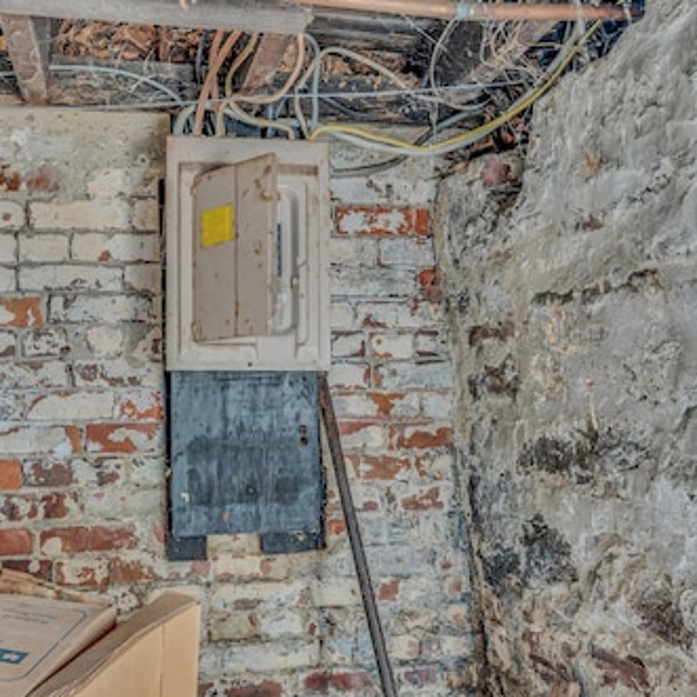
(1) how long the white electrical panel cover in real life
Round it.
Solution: 0.5m.
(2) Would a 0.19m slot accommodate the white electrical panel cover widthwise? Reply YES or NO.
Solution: NO.
